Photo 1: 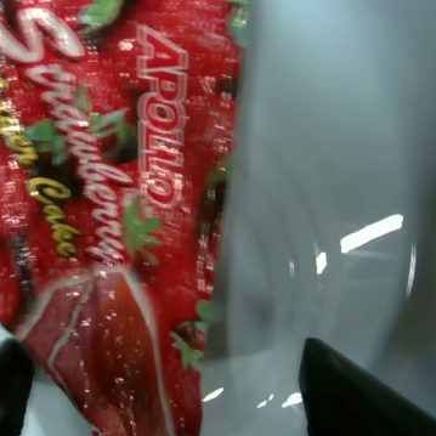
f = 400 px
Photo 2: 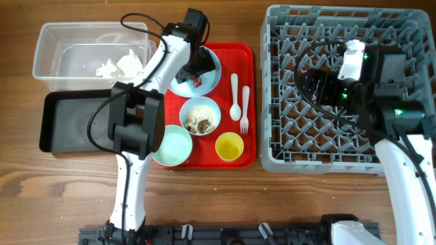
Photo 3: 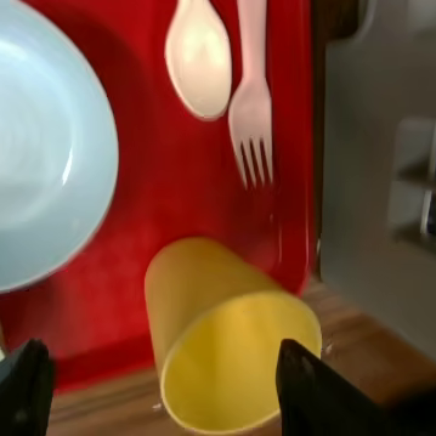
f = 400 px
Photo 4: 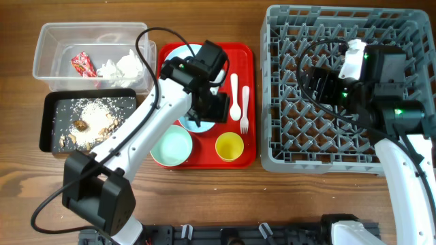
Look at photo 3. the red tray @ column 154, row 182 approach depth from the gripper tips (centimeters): 13
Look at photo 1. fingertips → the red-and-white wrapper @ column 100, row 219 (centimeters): 4
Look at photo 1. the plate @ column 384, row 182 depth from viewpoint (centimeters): 9
